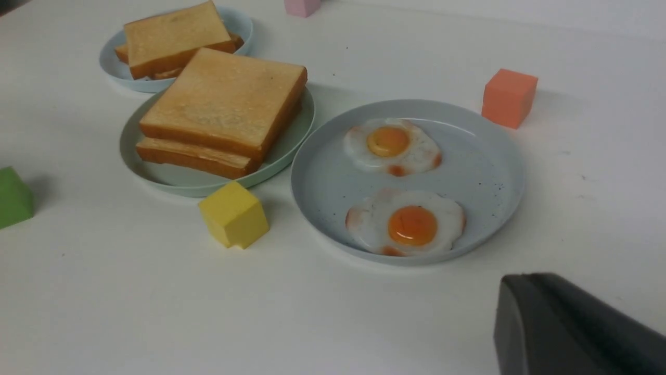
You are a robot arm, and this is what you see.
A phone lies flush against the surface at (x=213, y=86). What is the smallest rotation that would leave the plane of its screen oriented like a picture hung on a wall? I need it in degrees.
82
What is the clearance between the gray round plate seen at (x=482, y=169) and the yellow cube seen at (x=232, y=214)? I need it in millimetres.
28
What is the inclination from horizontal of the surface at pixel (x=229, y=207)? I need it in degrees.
2
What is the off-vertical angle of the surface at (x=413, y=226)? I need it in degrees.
86
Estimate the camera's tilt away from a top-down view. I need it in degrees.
45
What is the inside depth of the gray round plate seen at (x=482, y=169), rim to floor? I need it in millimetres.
16
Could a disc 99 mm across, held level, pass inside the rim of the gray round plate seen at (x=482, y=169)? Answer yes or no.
Yes.
